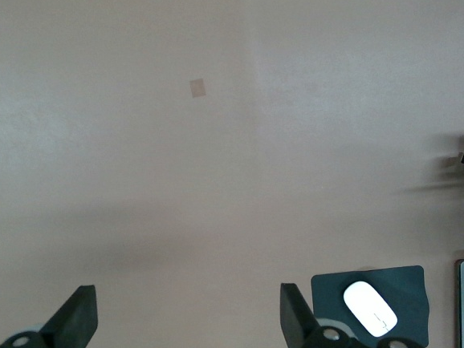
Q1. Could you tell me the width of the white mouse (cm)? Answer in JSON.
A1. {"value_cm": 5.9}

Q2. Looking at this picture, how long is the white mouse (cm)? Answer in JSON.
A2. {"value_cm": 11.1}

